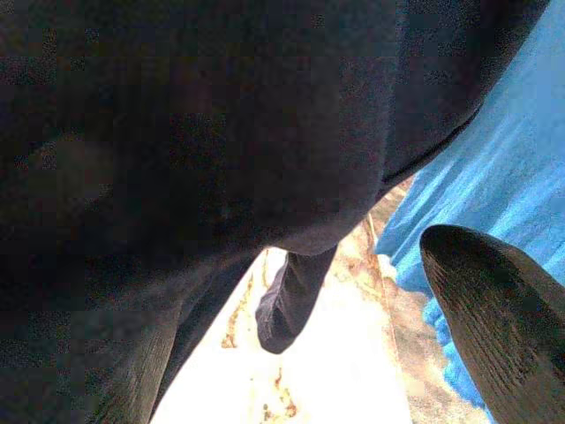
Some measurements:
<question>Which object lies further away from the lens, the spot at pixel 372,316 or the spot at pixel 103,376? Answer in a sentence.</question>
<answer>That would be the spot at pixel 372,316.</answer>
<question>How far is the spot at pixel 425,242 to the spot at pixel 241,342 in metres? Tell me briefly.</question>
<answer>Close to 0.660m.</answer>
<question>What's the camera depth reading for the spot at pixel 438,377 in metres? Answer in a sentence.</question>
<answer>Its depth is about 0.705m.</answer>
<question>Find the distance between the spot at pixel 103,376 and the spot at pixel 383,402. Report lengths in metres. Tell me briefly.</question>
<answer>About 0.720m apart.</answer>
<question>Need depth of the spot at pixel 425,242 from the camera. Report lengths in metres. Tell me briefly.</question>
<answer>Roughly 0.098m.</answer>
